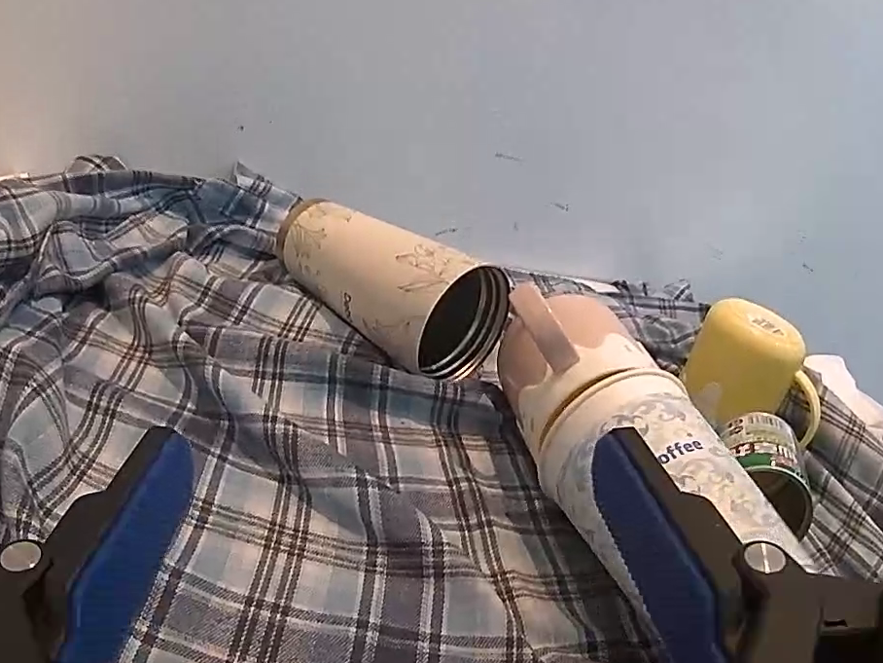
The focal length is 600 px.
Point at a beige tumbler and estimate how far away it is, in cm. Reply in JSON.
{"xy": [395, 297], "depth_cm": 35.9}
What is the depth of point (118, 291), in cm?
36.2
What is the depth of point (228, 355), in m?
0.347
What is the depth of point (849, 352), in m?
0.847
